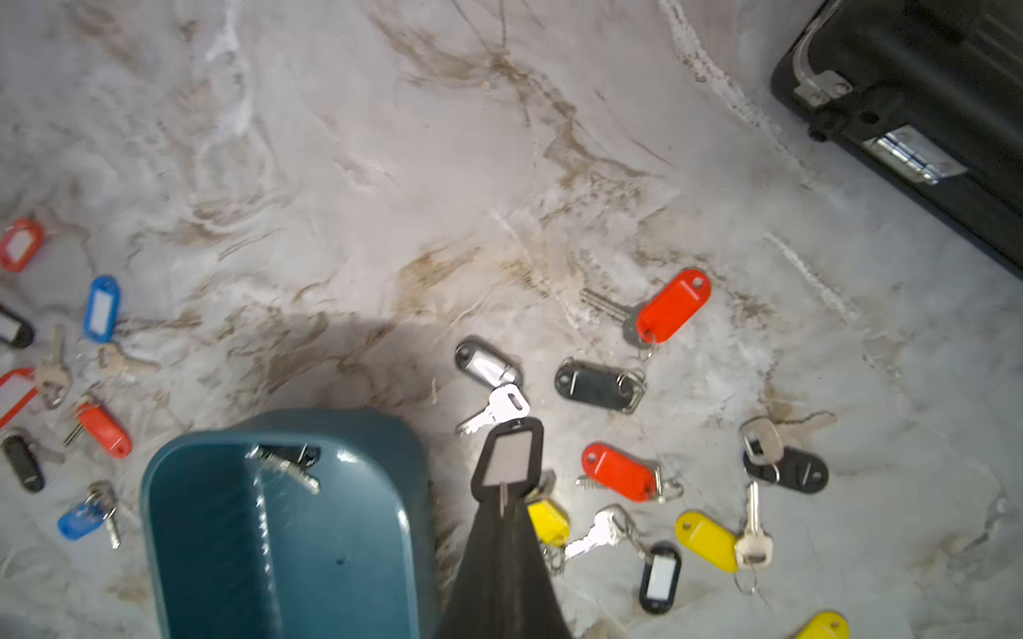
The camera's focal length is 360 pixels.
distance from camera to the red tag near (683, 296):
8.4 inches
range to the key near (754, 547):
9.0 inches
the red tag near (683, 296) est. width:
0.9 inches
